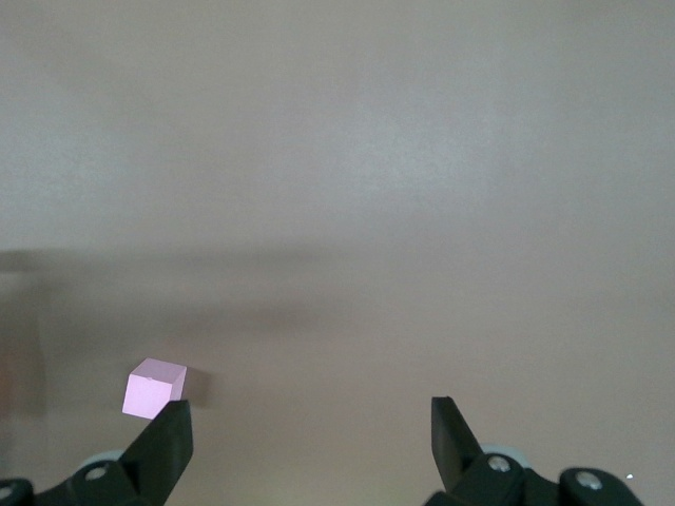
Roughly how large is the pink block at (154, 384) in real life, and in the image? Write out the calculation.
Physical size ~ 8.2 cm
Edge pixels: (148, 417), (160, 360)
Size in pixels = sqrt((160 - 148)**2 + (417 - 360)**2) = 58 px
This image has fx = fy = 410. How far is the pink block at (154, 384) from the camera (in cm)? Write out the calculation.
Depth = focal length * physical size / size in pixels = 410 * 8.2 / 58 = 58.0 cm
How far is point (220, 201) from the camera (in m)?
0.59
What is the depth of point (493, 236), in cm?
59.3
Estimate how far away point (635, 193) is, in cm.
58.1
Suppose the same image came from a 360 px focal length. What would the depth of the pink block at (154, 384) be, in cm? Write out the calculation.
Depth = focal length * physical size / size in pixels = 360 * 8.2 / 58 = 50.9 cm
